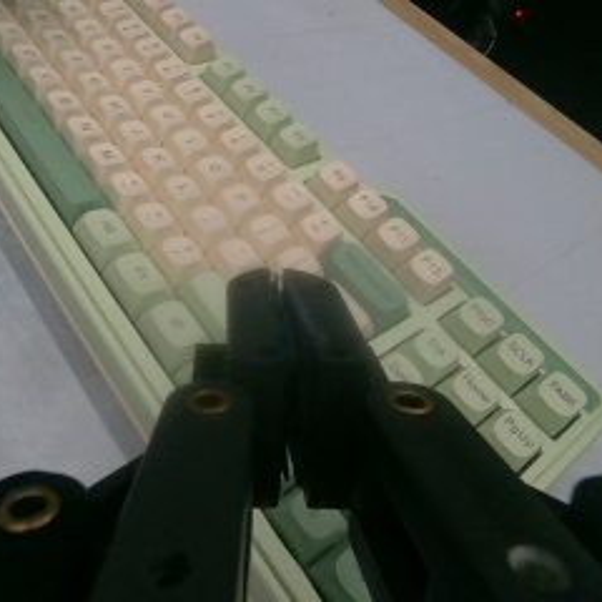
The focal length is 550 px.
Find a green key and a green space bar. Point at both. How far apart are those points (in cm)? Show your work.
Green key: pixel (349, 267), depth ≈ 20.9 cm
Green space bar: pixel (61, 176), depth ≈ 20.9 cm
Difference in the image plane ≈ 11.6 cm
Depth difference = 20.9 − 20.9 = 0.0 cm
Distance = √(difference in the image plane² + depth difference²) = √(11.6² + 0.0²) = 11.6 cm
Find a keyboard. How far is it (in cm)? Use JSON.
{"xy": [164, 179], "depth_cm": 22.1}
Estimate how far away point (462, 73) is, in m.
0.434
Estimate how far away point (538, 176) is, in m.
0.364
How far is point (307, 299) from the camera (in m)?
0.098
